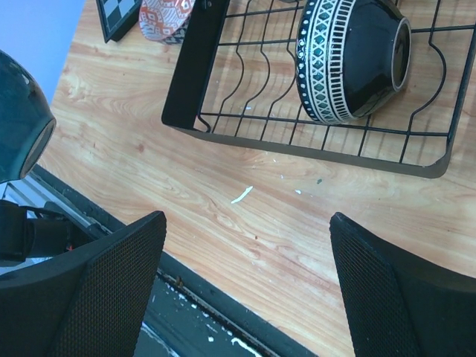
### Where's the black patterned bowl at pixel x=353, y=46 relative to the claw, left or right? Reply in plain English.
To reach the black patterned bowl, the hand has to go right.

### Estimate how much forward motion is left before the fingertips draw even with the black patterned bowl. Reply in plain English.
In the pointing direction, the distance still to close between the jaws and the black patterned bowl is 12.4 cm.

